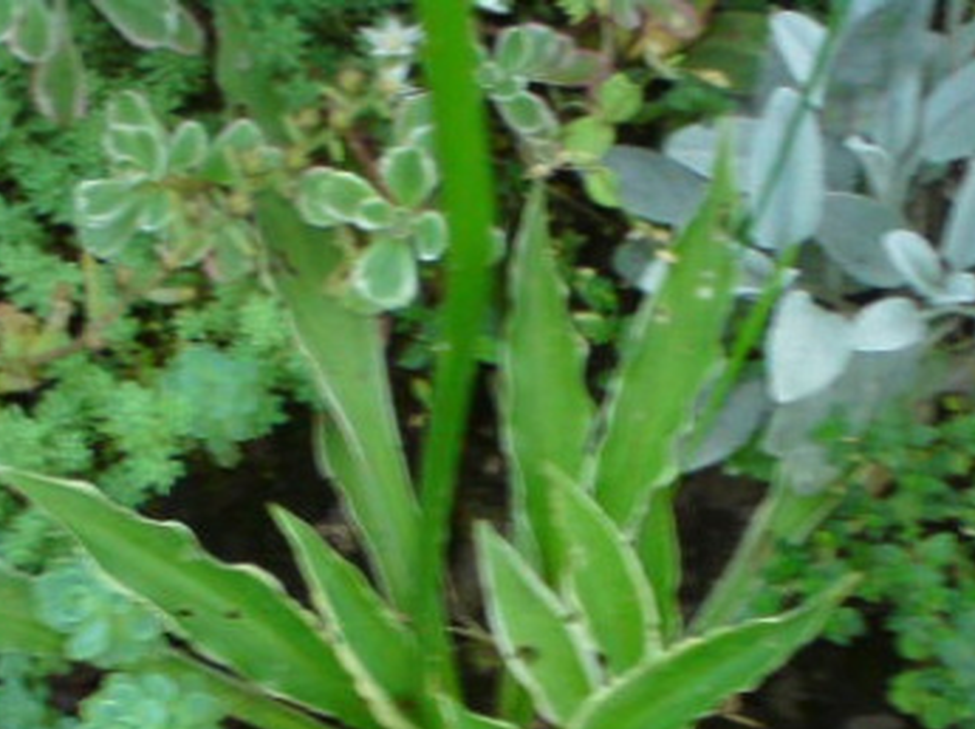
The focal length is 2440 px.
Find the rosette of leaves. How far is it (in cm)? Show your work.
Location: (176, 187)
Edges: (77, 187), (250, 202)
Span in pixels = sqrt((250 - 77)**2 + (202 - 187)**2) = 174 px
Real span ~ 4.3 cm
Distance = focal length * real span / span in pixels = 2440 * 4.3 / 174 = 60.3 cm
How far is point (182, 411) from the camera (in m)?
0.63
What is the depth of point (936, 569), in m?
0.61
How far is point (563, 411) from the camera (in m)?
0.62
